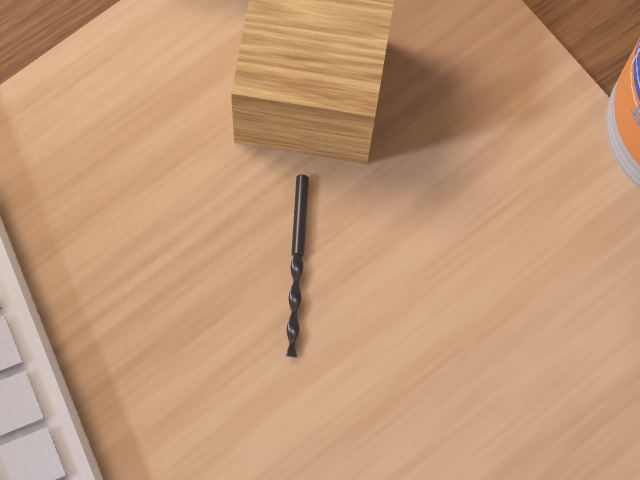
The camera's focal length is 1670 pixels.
sensor-to-pixel column 276, row 125 distance ... 21.0 in
pixel column 505, row 268 to the cube at column 311, row 76 straight line ... 3.6 in
estimated depth of the cube at column 311, row 76 ... 20.3 in
pixel column 34, row 347 camera range ... 20.5 in
pixel column 505, row 268 depth value ... 21.5 in
depth reading for pixel column 370, row 323 ... 21.3 in
